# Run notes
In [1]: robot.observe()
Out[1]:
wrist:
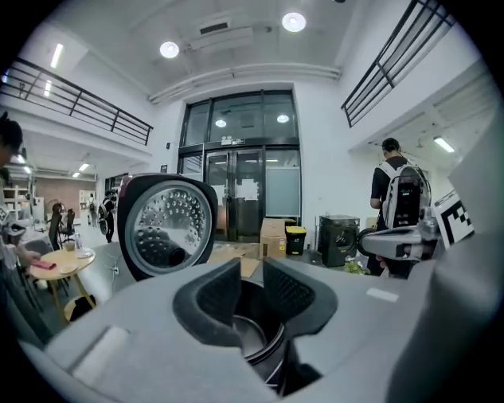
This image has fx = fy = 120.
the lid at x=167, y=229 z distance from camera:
0.23 metres
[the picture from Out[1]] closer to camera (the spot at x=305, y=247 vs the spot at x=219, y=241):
the spot at x=305, y=247
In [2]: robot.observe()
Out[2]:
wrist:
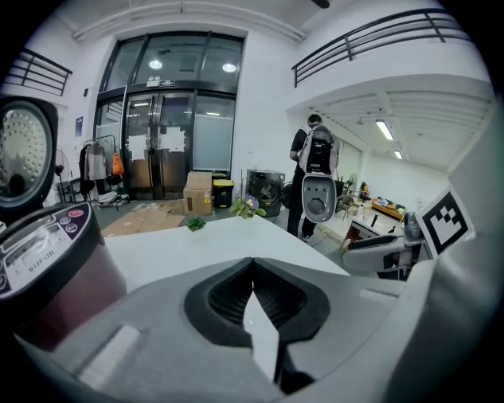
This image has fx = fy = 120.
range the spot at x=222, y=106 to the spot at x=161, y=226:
2.72 metres
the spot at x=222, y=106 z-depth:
2.24 metres
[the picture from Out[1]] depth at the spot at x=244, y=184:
3.01 metres
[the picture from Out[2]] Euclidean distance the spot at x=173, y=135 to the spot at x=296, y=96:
2.75 metres
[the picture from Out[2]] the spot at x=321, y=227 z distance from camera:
2.20 metres
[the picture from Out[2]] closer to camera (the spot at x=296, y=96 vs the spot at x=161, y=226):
the spot at x=161, y=226
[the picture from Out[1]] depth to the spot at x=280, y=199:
2.94 metres
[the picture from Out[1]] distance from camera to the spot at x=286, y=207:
2.92 metres
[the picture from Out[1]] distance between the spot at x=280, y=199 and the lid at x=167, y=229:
2.85 metres
